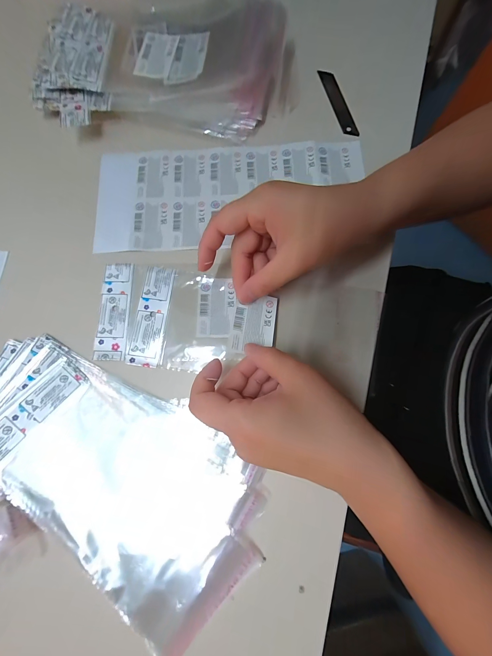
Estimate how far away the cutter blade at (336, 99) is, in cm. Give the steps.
Edges: (324, 71), (352, 136)
Real size ≈ 8.2 cm
Size in pixels = √((352 − 324)² + (136 − 71)²) = 71 px
Focal length ≈ 260 px
Distance = focal length × real size ÷ size in pixels = 260 × 8.2 ÷ 71 = 30.0 cm
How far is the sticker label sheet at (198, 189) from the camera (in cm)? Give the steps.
Edges: (97, 191), (364, 175)
Real size ≈ 29.0 cm
Size in pixels = √((364 − 97)² + (191 − 175)²) = 267 px
Distance = focal length × real size ÷ size in pixels = 260 × 29.0 ÷ 267 = 28.2 cm
